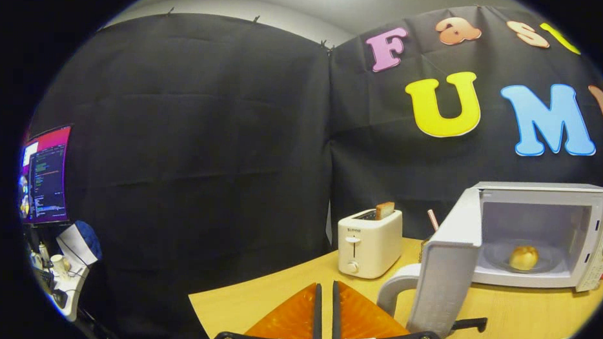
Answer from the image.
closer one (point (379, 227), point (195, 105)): Point (379, 227)
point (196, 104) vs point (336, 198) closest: Point (196, 104)
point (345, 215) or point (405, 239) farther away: Point (345, 215)
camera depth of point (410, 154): 74.8 centimeters
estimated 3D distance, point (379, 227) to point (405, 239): 35.1 centimeters
